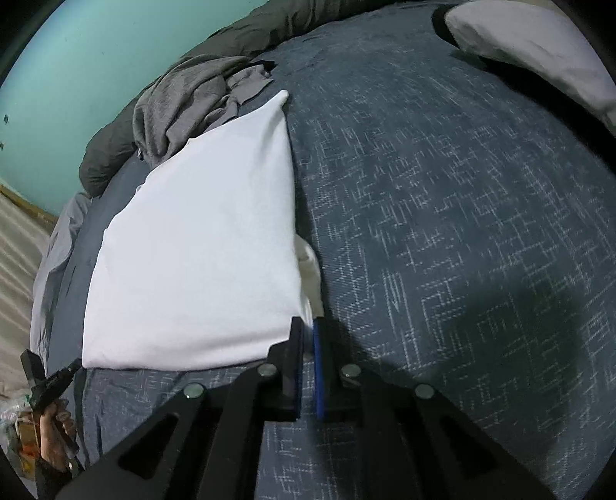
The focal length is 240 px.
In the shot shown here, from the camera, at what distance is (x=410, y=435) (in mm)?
56

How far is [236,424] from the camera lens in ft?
0.17

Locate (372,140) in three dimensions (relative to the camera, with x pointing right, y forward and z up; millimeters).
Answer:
(52, 171, 102)

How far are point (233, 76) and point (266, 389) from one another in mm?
554

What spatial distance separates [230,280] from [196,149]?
0.25 meters

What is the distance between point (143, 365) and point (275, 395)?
7.28 inches

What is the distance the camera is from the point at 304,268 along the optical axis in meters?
0.14

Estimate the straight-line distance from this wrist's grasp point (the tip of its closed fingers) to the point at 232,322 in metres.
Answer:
0.05

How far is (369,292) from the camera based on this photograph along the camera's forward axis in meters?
0.12

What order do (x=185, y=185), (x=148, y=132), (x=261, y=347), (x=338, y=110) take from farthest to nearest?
1. (x=148, y=132)
2. (x=185, y=185)
3. (x=338, y=110)
4. (x=261, y=347)

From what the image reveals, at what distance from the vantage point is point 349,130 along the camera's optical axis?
188 mm

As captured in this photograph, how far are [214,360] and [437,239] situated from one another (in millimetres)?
157

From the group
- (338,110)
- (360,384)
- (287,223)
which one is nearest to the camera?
(360,384)

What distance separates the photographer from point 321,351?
0.09 metres

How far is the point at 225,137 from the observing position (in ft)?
0.85

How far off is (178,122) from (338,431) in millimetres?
506

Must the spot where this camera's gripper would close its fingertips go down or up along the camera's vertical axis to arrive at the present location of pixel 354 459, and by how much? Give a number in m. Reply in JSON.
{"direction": "down", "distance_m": 0.055}

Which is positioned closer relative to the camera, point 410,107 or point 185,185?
point 410,107

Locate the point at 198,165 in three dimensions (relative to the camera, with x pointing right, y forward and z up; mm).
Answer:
(-139, 258, 126)

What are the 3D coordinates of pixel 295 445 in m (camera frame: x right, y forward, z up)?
(-0.007, 0.101, -0.098)

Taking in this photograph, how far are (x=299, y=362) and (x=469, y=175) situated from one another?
14.5 centimetres

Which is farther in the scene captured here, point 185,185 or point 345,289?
point 185,185

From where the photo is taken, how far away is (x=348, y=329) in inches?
4.66

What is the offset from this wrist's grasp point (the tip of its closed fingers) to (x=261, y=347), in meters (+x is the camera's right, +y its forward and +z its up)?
(-0.028, 0.000, -0.011)

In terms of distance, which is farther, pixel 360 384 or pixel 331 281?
pixel 331 281

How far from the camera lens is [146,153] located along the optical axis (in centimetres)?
38.5

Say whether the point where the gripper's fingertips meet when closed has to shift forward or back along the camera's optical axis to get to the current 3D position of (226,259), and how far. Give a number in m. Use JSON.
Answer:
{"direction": "forward", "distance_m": 0.039}
